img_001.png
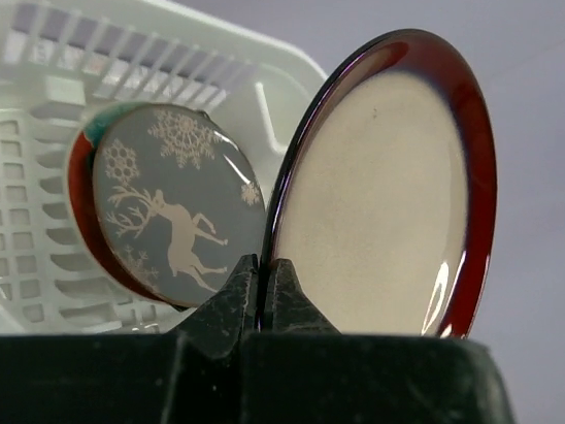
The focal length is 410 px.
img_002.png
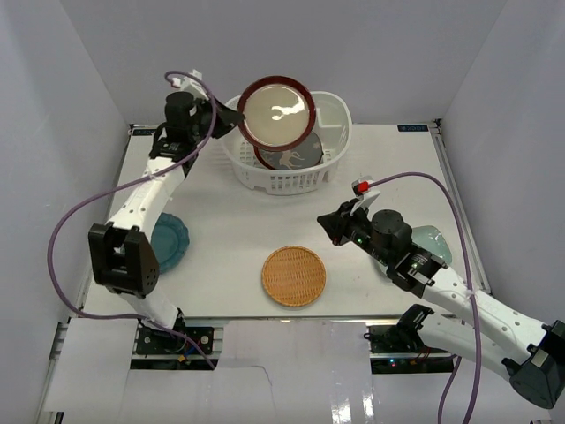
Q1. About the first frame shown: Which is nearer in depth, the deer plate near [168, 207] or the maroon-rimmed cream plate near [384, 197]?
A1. The maroon-rimmed cream plate

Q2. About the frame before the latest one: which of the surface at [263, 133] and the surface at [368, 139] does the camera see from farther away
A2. The surface at [263, 133]

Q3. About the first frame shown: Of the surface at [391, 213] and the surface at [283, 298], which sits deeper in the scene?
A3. The surface at [391, 213]

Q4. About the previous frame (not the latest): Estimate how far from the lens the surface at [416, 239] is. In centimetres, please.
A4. 22.9 cm

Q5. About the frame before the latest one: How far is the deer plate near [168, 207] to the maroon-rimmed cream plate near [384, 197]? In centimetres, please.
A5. 24.9 cm

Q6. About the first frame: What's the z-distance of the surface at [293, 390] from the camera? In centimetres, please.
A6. 3.1 cm

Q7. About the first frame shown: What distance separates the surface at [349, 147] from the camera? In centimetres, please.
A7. 17.6 cm

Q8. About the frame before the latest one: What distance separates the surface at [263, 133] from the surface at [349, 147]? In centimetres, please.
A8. 31.4 cm

